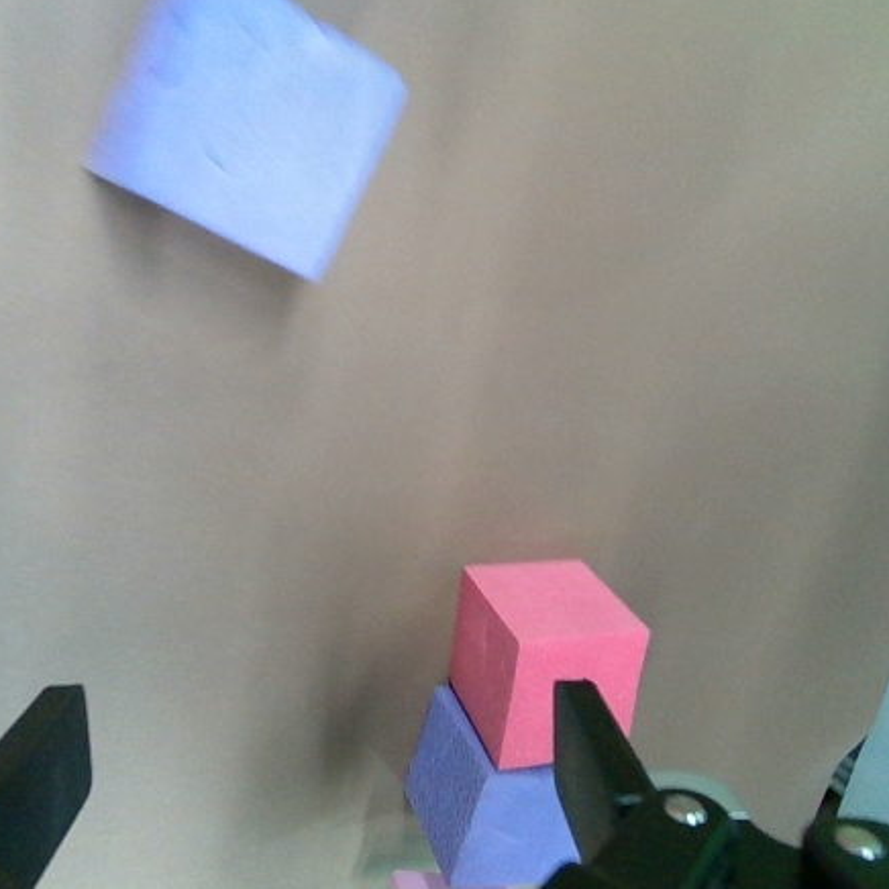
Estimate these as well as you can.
1. distance camera the red block at (543, 655)
Round it.
~0.31 m.
2. In which lateral direction, left or right, does the red block at (543, 655) sit relative to the gripper?
Right.
